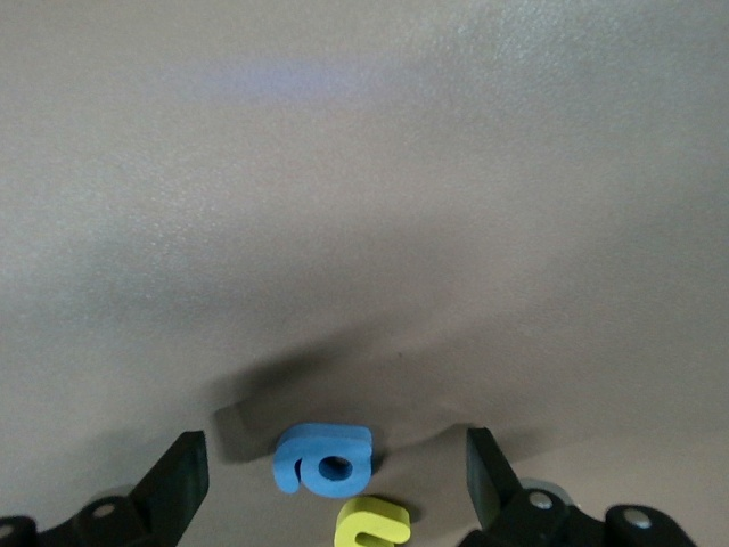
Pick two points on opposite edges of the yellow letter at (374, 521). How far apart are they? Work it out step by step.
Actual span: about 2.5 cm
Opposite edges: (336, 521), (409, 521)
Apparent span = 409 - 336 = 73 px
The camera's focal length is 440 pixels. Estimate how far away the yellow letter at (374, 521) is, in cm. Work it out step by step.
Depth = focal length * actual span / apparent span = 440 * 2.5 / 73 = 15.1 cm
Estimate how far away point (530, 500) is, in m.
0.104
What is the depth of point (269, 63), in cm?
12.3
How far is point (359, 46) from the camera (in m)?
0.121
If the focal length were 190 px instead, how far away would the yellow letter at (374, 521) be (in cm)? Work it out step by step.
Depth = focal length * actual span / apparent span = 190 * 2.5 / 73 = 6.5 cm
